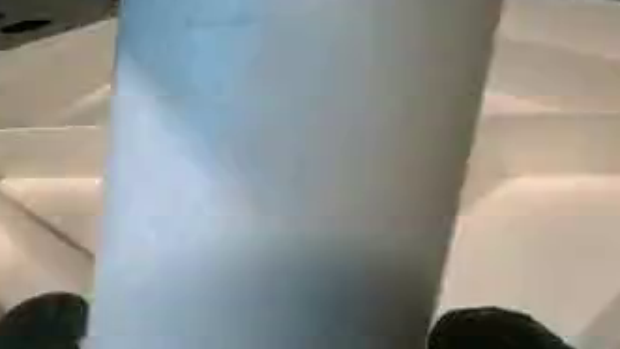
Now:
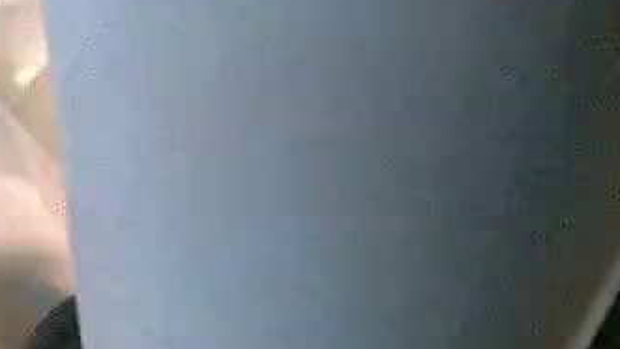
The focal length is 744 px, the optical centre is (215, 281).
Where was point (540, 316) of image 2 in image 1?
on the gripper
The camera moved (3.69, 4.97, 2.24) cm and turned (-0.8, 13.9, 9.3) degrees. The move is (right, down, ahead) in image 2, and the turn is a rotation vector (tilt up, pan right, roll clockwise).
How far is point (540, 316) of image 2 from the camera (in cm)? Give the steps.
In image 1: it moves with the camera, so can't triangulate
Depth ≈ 5.1 cm
